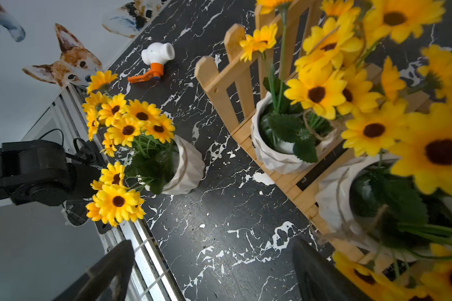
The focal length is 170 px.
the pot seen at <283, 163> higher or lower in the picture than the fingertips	higher
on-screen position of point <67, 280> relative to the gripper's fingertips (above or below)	below
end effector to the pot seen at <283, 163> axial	3.8 in
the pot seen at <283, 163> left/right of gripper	right
